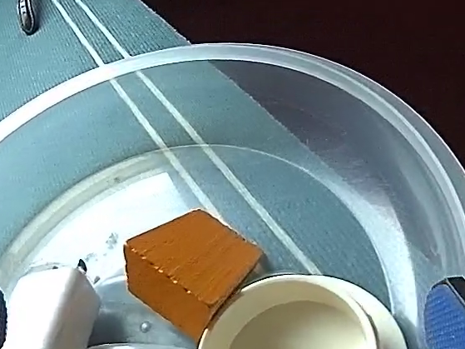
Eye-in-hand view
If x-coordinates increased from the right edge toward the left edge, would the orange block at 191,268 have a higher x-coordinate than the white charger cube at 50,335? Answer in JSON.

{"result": "no"}

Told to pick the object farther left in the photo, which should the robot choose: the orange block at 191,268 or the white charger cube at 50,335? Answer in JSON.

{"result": "the white charger cube"}

